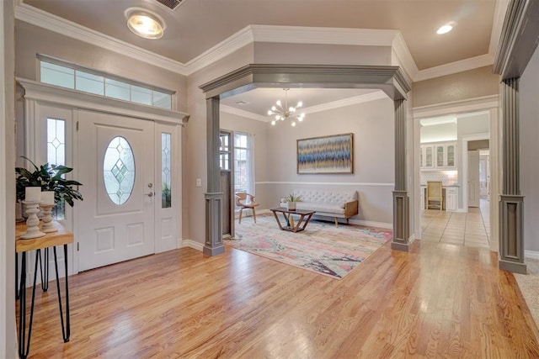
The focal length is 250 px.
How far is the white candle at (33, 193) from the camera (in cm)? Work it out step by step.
Opposite edges: (24, 194), (41, 194)
Actual size ≈ 11.2 cm
Size in the image = 41 - 24 = 17 px
Distance = focal length · actual size / size in the image = 250 · 11.2 / 17 = 164.7 cm
